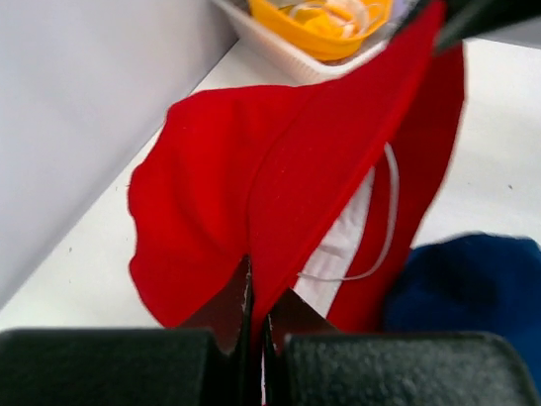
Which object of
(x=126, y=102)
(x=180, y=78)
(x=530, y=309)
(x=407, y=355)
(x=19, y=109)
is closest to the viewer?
(x=407, y=355)

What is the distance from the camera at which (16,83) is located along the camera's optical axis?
44.4 centimetres

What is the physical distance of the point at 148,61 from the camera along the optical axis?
0.604 metres

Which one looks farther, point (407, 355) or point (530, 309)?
point (530, 309)

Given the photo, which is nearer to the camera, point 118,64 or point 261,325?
point 261,325

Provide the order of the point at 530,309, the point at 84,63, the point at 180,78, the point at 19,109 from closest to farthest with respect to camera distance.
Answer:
the point at 530,309, the point at 19,109, the point at 84,63, the point at 180,78

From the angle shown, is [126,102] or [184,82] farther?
[184,82]

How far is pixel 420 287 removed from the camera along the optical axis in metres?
0.258

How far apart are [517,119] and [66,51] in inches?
24.39

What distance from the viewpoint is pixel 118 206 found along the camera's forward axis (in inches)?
23.02

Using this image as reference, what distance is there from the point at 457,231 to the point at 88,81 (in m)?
0.521

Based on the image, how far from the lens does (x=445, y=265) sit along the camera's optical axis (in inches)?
9.91

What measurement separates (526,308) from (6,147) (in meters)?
0.533

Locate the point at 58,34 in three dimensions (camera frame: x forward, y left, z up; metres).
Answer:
(0.468, 0.257, 0.205)

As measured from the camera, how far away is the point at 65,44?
0.479 metres

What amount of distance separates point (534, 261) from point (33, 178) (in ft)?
1.786

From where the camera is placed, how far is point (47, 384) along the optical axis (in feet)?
0.100

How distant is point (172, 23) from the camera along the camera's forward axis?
62.1cm

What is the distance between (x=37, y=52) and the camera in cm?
45.3

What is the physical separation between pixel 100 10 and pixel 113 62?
68 mm

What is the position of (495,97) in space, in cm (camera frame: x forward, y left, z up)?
(59.1, -33.9, 15.8)

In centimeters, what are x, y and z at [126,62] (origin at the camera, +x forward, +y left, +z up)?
(56.7, 21.2, 20.5)

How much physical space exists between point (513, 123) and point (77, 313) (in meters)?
0.657
